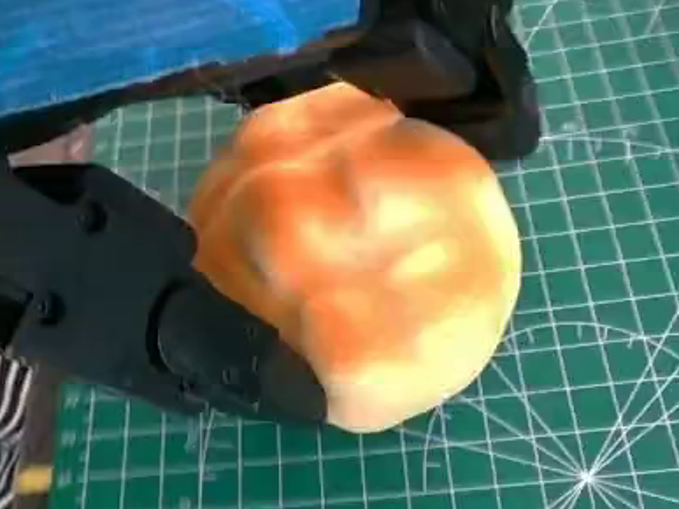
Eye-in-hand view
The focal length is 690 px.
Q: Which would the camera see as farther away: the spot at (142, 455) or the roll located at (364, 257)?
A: The spot at (142, 455).
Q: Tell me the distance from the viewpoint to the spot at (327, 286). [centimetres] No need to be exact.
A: 9 centimetres.
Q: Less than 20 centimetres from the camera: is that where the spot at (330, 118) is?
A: Yes.
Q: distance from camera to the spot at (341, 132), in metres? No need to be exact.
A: 0.09 metres.
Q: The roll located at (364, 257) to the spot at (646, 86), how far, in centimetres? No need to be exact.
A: 16 centimetres.
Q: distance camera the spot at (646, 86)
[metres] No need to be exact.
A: 0.21 metres.
